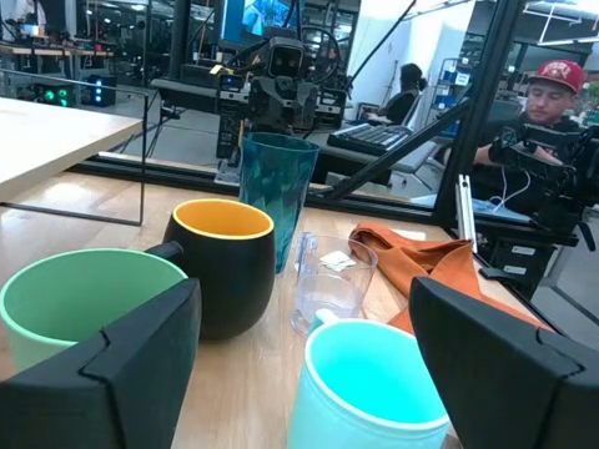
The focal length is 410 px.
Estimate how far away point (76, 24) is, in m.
4.096
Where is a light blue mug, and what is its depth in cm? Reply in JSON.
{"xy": [350, 415], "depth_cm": 19.0}
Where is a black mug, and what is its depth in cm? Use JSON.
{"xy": [220, 223], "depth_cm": 38.2}
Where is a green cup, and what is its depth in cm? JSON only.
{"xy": [81, 287], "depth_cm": 22.3}
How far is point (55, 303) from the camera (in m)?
0.214
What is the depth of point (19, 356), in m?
0.167
